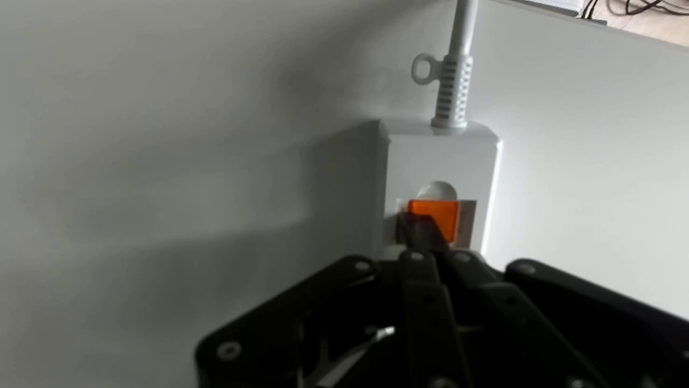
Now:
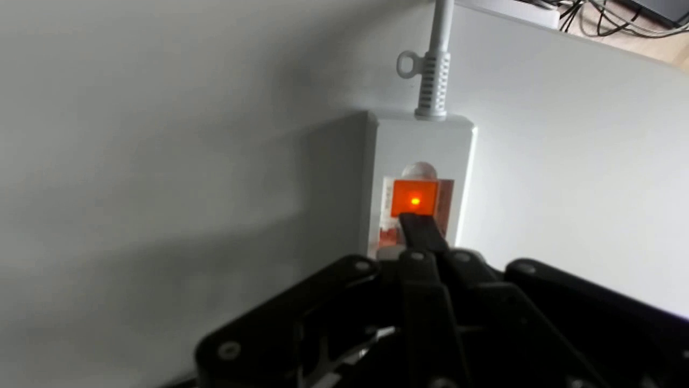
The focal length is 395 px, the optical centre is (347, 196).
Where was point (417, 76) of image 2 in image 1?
[435, 83]
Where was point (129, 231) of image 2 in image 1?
[130, 247]
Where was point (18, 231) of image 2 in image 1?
[16, 246]
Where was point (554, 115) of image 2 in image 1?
[588, 121]
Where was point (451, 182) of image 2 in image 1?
[473, 202]
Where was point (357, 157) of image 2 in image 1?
[368, 168]
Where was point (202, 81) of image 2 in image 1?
[198, 89]
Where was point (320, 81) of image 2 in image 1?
[327, 88]
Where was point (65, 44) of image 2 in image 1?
[51, 53]
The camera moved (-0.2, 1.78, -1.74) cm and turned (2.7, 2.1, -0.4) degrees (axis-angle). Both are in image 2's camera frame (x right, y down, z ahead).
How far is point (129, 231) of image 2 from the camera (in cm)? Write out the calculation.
Same point in image 1: (130, 247)
Lens distortion: small
Corrected for the turn = (130, 247) rotated by (-2.7, -2.1, 0.4) degrees = (109, 266)
Parallax in y = 266 - 231 = 35 px
Pixels from centre = 266 - 196 = 70 px
Depth = (focal length * move down - pixels from centre * move ahead) / parallax = (395 * 1.78 - 70 * (-1.74)) / 35 = (703.1 - (-121.8)) / 35 = 824.9 / 35 = 23.6 cm
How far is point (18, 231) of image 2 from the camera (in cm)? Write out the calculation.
Same point in image 1: (16, 246)
Lens distortion: small
Corrected for the turn = (16, 246) rotated by (-2.7, -2.1, 0.4) degrees = (-12, 265)
Parallax in y = 265 - 231 = 34 px
Pixels from centre = 265 - 196 = 69 px
Depth = (focal length * move down - pixels from centre * move ahead) / parallax = (395 * 1.78 - 69 * (-1.74)) / 34 = (703.1 - (-120.06)) / 34 = 823.16 / 34 = 24.2 cm
